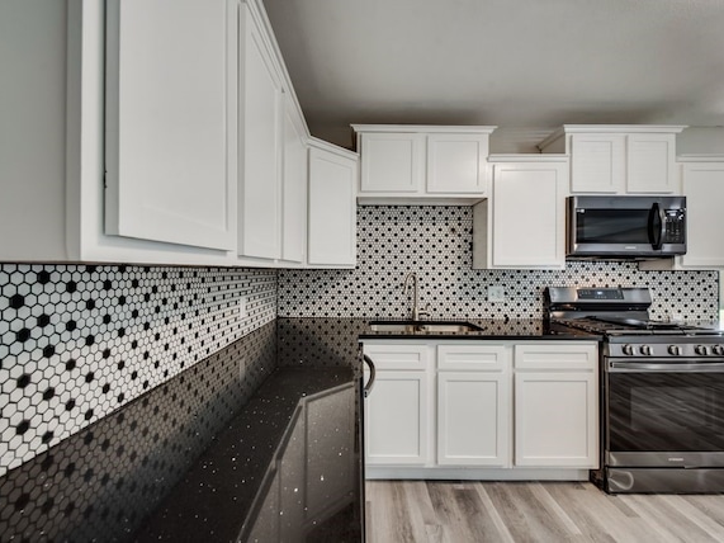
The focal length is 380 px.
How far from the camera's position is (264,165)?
1313mm

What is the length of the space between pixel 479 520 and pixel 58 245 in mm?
2187

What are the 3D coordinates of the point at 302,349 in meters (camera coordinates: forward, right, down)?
(1.88, -0.29, 0.38)

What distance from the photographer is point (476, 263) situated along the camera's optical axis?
110 inches

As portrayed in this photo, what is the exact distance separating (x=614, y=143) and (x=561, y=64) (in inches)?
32.5

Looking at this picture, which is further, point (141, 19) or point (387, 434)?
point (387, 434)

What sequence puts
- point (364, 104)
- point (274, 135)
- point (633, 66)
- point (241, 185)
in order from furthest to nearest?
point (364, 104) → point (633, 66) → point (274, 135) → point (241, 185)

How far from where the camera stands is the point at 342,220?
252 centimetres

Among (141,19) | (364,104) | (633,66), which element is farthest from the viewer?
(364,104)

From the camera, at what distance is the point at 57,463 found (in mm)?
727

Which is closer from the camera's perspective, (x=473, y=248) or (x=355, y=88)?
(x=355, y=88)

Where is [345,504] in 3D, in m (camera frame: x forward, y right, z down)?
(0.60, -0.03, 0.37)

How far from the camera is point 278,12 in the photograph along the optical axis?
1673mm

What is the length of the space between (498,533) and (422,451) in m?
0.56

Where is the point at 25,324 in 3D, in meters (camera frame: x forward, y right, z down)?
(0.73, -0.65, 0.10)

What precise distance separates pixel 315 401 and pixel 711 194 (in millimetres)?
3054

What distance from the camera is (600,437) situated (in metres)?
2.25

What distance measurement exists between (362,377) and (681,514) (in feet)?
6.58

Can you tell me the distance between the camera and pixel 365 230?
2.91 meters

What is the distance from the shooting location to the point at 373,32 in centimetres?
182

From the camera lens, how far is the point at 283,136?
1648mm

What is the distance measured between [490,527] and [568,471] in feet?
2.47
